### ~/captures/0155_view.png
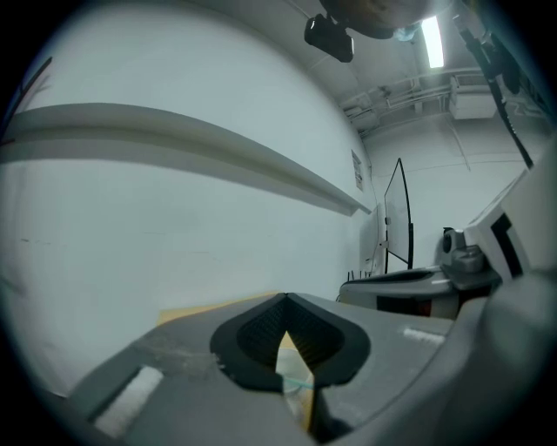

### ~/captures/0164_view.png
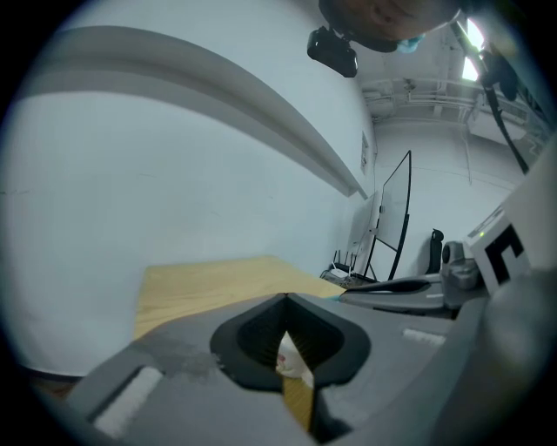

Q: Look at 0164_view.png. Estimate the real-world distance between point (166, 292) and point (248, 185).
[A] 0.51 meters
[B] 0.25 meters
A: [A] 0.51 meters
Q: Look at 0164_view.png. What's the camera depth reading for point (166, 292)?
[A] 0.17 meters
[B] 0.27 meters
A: [B] 0.27 meters
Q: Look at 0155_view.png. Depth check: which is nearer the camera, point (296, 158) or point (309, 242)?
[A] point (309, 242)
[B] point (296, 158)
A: [B] point (296, 158)
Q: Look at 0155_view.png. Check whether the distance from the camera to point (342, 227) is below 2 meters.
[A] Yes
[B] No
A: [A] Yes
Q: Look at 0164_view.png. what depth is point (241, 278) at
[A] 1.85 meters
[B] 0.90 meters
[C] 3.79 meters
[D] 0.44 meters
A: [D] 0.44 meters
